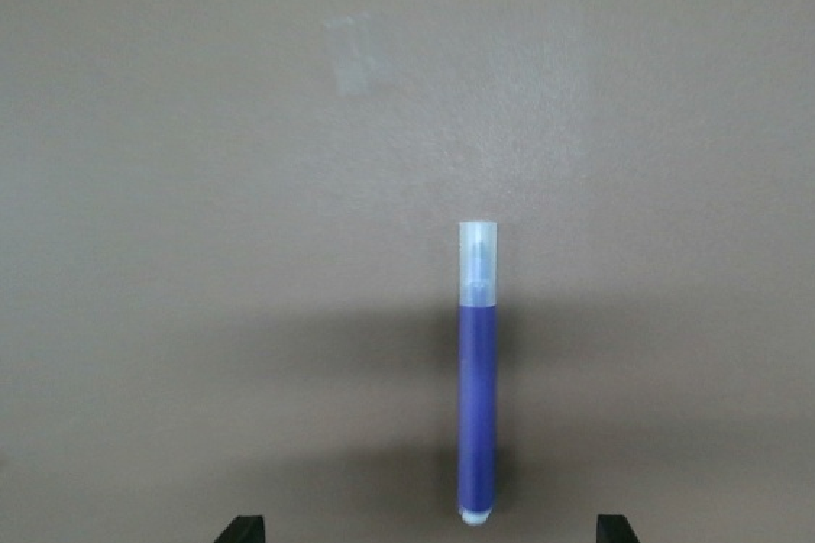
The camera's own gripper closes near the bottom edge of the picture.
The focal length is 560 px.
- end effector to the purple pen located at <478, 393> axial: 8 centimetres
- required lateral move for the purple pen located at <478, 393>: Right
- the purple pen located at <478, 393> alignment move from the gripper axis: Right: 1 centimetre; up: 2 centimetres
